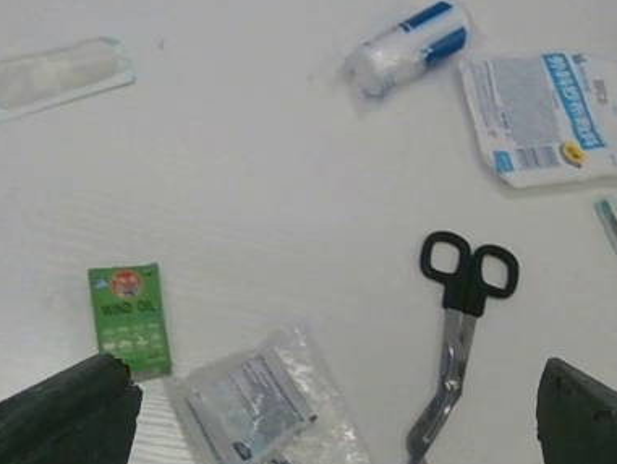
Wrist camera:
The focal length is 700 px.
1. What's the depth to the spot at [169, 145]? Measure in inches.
16.3 in
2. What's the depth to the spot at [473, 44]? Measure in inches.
18.9 in
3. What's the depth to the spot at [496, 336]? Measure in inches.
16.0 in
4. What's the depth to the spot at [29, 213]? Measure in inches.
15.1 in
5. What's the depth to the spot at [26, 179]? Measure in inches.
15.4 in
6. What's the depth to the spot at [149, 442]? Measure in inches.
13.8 in
